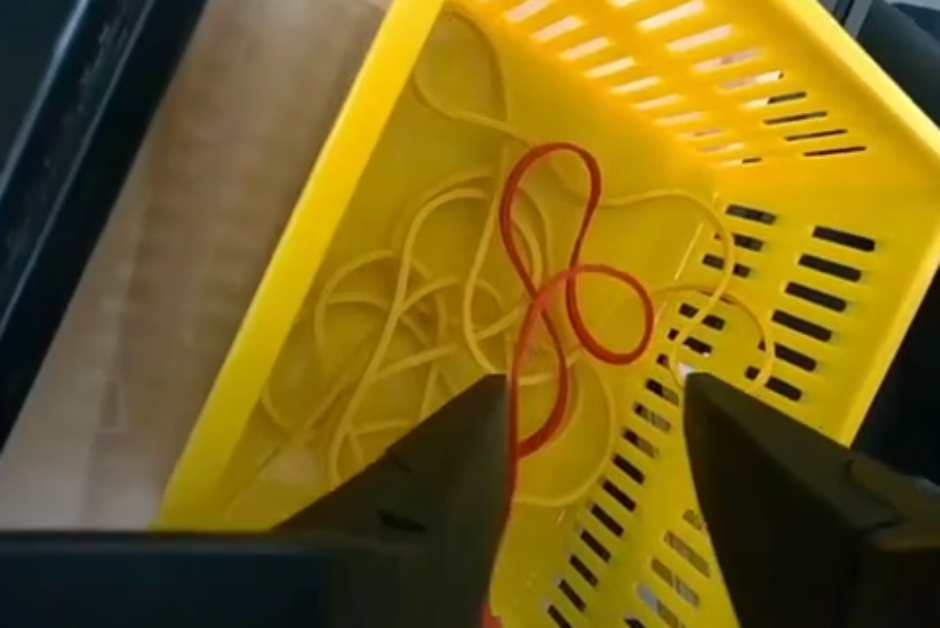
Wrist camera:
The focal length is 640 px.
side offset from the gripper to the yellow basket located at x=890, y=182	right 0.06m
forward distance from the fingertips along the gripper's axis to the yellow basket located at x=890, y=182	0.03m
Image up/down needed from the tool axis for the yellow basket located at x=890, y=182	up
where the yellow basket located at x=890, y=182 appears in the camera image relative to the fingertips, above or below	above
